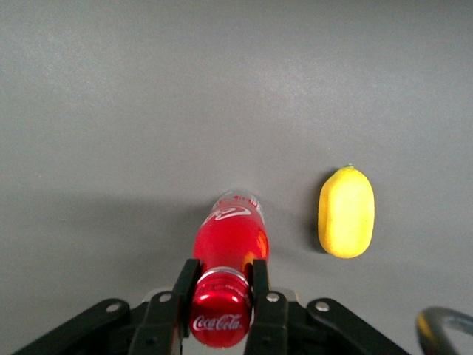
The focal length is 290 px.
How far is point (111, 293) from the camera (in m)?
0.30
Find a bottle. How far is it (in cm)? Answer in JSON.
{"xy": [230, 239], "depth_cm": 16.0}
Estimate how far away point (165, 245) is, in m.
0.30
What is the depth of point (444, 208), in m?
0.30
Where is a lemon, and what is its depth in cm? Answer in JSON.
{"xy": [347, 196], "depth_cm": 25.5}
